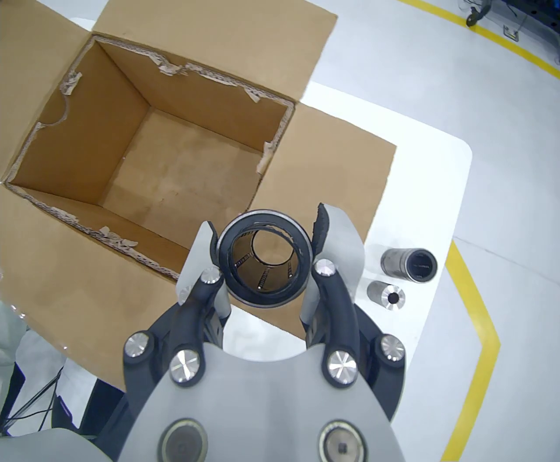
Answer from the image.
Operator: Along the viewing direction, how far away is the surface at (x=483, y=99)?
Robot: The distance from the camera to the surface at (x=483, y=99) comes out to 1074 mm.
Operator: Along the viewing direction, how far away is the small bore at (x=385, y=295)?
Robot: The distance from the camera to the small bore at (x=385, y=295) comes out to 311 mm.
Operator: Along the viewing direction, how far away is the hollow metal cylinder at (x=232, y=280)?
Robot: The distance from the camera to the hollow metal cylinder at (x=232, y=280) comes out to 102 mm.
Operator: Along the viewing direction, how far away is the surface at (x=433, y=152)?
Robot: The distance from the camera to the surface at (x=433, y=152) comes out to 390 mm.
Operator: Along the viewing direction, how far away is the surface at (x=230, y=36)?
Robot: The distance from the camera to the surface at (x=230, y=36) comes out to 233 mm.
Operator: Along the viewing direction, how far away is the surface at (x=237, y=234)?
Robot: The distance from the camera to the surface at (x=237, y=234) comes out to 106 mm.
Operator: What's the range from the camera to the surface at (x=427, y=13)?
Robot: In this image, the depth of the surface at (x=427, y=13) is roughly 1167 mm.
